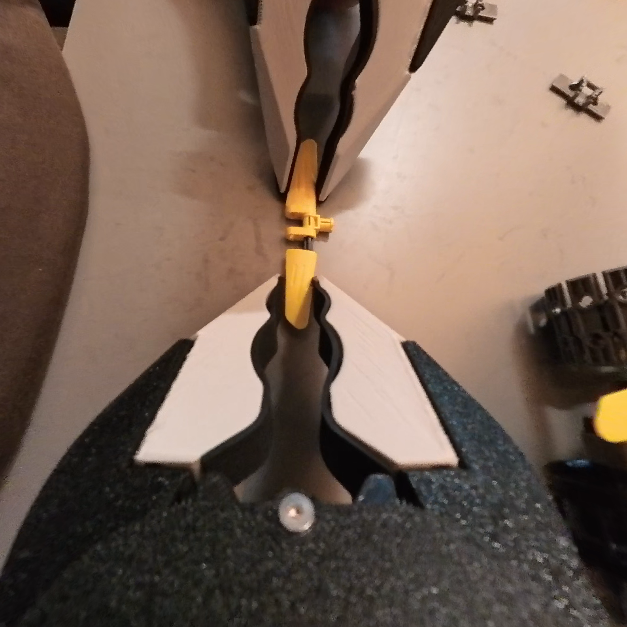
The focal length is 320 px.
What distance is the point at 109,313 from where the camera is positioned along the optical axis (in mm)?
142

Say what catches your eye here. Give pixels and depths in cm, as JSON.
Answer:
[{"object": "thin dark pin", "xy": [309, 244], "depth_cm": 15.7}, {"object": "black toy track", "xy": [613, 312], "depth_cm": 13.0}]

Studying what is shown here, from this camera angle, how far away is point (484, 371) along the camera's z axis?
6.26 inches

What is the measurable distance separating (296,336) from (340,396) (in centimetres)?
7.5

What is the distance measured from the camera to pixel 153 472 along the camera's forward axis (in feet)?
0.20

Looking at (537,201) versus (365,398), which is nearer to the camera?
(365,398)

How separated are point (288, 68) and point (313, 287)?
0.09 m

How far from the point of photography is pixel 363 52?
0.435 feet

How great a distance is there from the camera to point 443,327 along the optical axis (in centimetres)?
16.1

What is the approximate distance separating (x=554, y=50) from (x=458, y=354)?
21.6cm

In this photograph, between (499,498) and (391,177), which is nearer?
(499,498)

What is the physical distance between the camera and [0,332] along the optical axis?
0.11m

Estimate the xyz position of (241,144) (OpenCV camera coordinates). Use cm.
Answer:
(-3.9, -9.1, 16.9)

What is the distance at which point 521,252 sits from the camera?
0.577ft

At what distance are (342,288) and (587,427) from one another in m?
0.10

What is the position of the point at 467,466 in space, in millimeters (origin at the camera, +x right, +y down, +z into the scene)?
(30, 30, 64)

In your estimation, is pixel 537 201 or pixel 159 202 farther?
pixel 537 201

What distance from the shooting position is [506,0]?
0.22 metres
